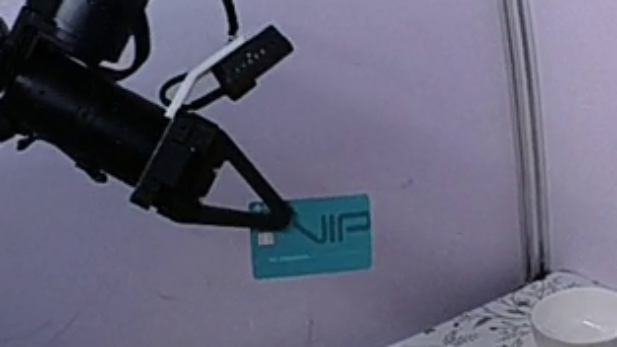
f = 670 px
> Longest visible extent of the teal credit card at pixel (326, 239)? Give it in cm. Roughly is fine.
Somewhere around 9 centimeters.
